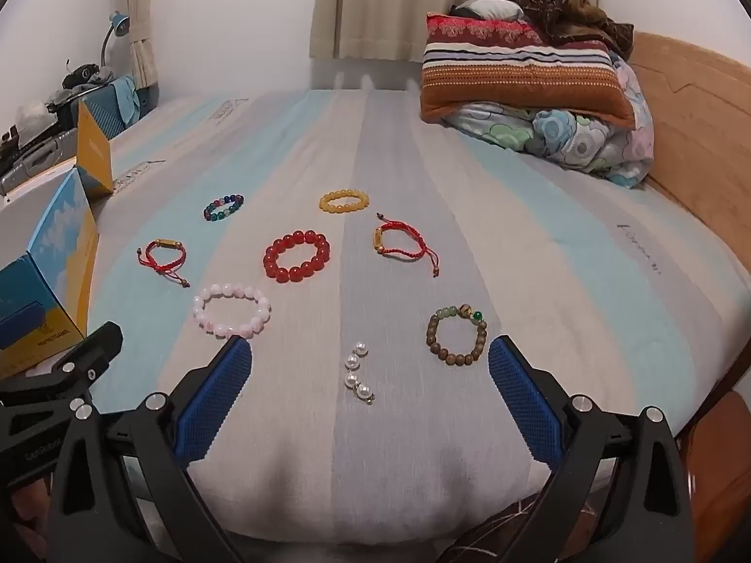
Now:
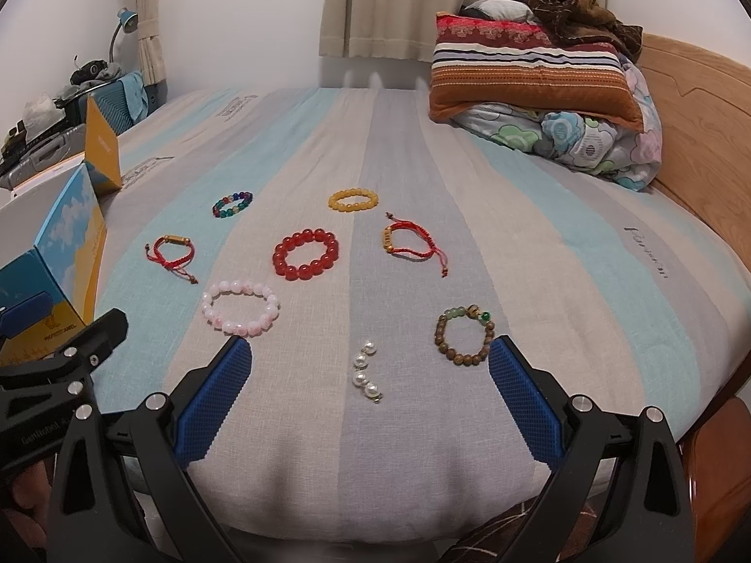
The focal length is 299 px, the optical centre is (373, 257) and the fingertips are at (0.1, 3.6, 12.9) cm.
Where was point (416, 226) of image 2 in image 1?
[406, 227]
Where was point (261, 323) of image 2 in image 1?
[253, 326]
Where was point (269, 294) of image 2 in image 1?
[260, 297]
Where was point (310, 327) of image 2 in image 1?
[302, 329]
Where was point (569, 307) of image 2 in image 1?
[561, 306]
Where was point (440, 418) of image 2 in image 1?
[433, 418]
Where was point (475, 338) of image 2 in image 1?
[467, 338]
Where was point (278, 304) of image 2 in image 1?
[269, 307]
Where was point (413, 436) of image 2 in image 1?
[406, 436]
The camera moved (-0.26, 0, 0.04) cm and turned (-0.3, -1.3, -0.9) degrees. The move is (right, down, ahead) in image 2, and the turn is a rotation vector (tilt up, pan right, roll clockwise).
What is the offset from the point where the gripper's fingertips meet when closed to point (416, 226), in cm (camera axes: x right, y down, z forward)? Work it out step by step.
In image 1: (406, 227)
Lens distortion: small
With the camera's turn undone = (406, 227) rotated by (0.3, 1.3, 0.9) degrees = (413, 226)
Shift in x = 413 - 416 = -3 px, too small to triangulate
Depth ≈ 35.6 cm
Right of the camera = (x - centre x) × depth / focal length = (416 - 373) × 35.6 / 299 = 5.1 cm
Down from the camera = (y - centre y) × depth / focal length = (226 - 257) × 35.6 / 299 = -3.7 cm
Offset = (right, down, depth) - fingertips = (5.1, -3.7, 35.6) - (0.1, 3.6, 12.9) = (5.0, -7.3, 22.7) cm
Between the fingers? no
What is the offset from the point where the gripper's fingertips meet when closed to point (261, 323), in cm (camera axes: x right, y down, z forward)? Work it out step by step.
In image 1: (253, 326)
Lens distortion: small
With the camera's turn undone = (253, 326) rotated by (0.3, 1.3, 0.9) degrees = (260, 322)
Shift in x = 260 - 261 = -1 px, too small to triangulate
Depth ≈ 23.6 cm
Right of the camera ≈ -9.4 cm
Down from the camera ≈ 5.5 cm
Offset = (right, down, depth) - fingertips = (-9.4, 5.5, 23.6) - (0.1, 3.6, 12.9) = (-9.5, 1.9, 10.7) cm
Between the fingers? no
